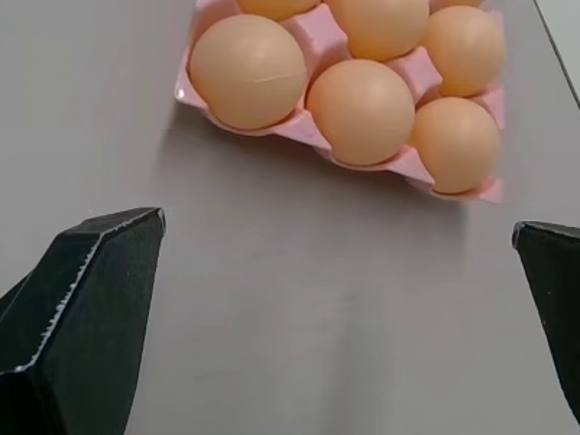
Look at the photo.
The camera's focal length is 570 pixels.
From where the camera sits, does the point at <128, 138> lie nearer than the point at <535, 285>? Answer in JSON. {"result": false}
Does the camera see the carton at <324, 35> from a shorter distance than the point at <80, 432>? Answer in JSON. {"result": false}
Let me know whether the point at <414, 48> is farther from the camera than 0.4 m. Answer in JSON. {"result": false}
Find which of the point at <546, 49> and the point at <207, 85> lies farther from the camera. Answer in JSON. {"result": "point at <546, 49>"}
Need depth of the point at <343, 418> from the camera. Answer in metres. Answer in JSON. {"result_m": 0.190}
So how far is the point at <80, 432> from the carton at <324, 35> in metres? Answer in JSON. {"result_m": 0.177}
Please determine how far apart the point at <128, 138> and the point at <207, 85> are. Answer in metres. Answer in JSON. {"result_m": 0.035}
